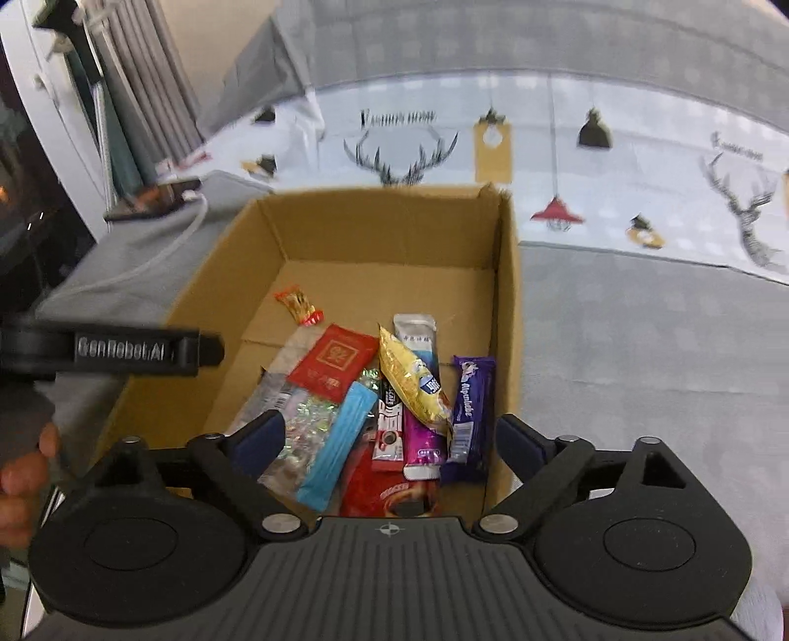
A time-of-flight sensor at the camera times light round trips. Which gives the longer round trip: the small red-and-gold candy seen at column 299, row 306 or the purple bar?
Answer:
The small red-and-gold candy
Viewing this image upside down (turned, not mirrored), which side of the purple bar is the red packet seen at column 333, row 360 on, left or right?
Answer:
Right
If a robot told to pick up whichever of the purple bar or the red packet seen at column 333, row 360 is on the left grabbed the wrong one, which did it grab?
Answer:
The purple bar
